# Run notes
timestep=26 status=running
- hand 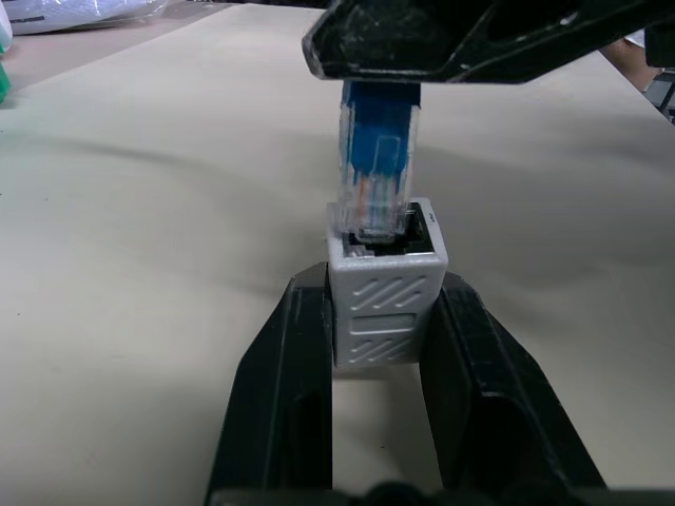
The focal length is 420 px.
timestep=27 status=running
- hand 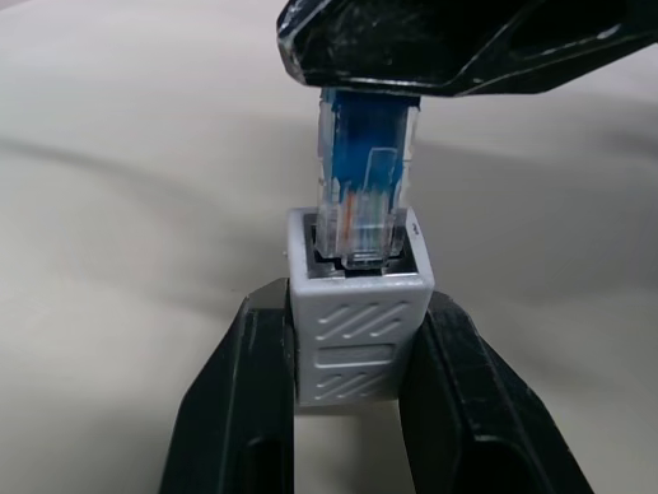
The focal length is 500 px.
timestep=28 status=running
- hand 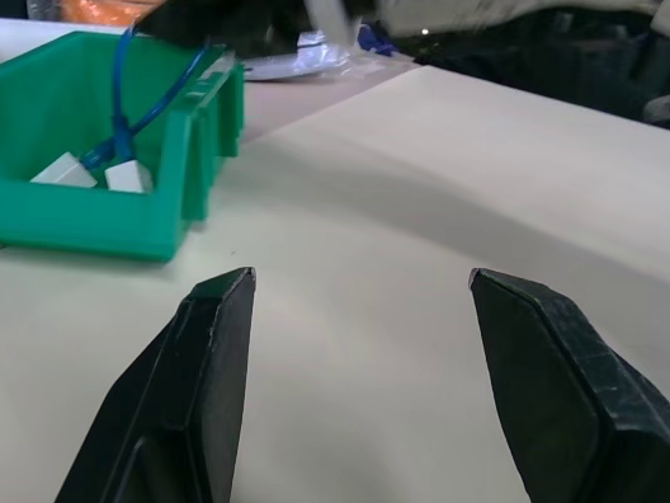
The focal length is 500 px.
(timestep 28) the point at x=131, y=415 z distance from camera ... 61mm
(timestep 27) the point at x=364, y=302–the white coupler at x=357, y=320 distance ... 4mm
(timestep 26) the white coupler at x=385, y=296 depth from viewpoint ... 77mm
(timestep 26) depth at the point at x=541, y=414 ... 59mm
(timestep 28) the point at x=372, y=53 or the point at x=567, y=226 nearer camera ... The point at x=567, y=226
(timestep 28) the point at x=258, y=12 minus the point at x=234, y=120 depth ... -118mm
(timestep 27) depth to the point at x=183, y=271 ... 133mm
